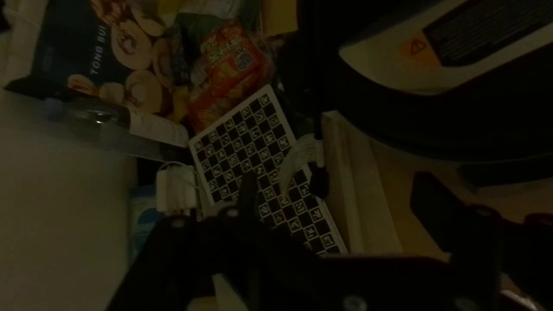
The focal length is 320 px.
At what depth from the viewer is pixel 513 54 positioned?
17.2 centimetres

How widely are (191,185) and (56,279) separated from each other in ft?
0.91

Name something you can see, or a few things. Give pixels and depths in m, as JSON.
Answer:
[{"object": "red snack bag", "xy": [231, 69], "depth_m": 0.573}, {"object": "checkered board", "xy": [242, 151], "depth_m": 0.535}, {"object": "cooker", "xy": [389, 116], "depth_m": 0.218}]

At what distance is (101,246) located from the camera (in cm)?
62.3

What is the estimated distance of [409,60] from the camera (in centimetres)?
20.2

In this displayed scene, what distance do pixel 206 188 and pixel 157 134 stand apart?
12.6 centimetres

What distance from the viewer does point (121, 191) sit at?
679 millimetres

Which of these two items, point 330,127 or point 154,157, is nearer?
point 330,127

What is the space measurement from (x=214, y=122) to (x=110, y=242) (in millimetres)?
330

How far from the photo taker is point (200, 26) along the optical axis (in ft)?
2.11

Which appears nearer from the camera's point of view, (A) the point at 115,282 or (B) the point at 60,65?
(B) the point at 60,65

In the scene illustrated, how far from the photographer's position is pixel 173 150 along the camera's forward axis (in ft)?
2.03

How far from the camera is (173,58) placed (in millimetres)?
692

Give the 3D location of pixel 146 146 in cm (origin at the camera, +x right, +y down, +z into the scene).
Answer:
(-23.2, -1.7, 55.7)

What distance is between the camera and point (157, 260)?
9.1cm

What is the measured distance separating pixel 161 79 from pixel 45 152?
25.7cm

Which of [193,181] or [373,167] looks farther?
[193,181]

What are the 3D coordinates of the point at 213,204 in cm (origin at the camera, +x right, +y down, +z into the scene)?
(-11.4, 8.6, 55.9)
